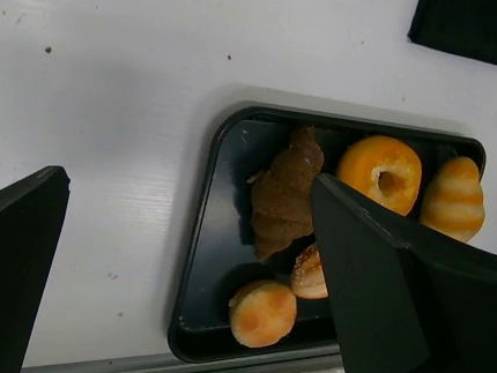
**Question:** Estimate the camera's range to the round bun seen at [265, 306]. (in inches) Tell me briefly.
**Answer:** It's about 16.0 inches away.

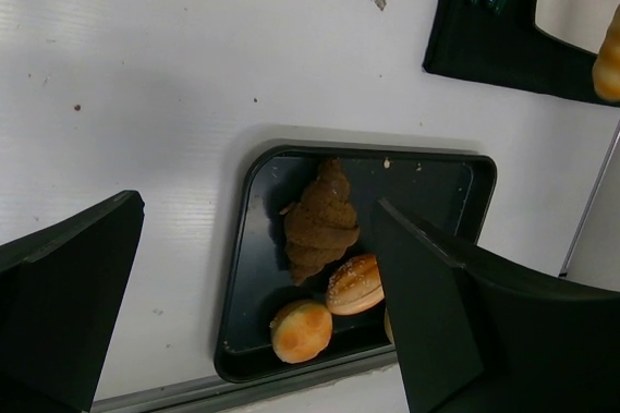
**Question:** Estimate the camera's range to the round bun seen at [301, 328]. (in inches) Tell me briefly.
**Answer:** It's about 16.3 inches away.

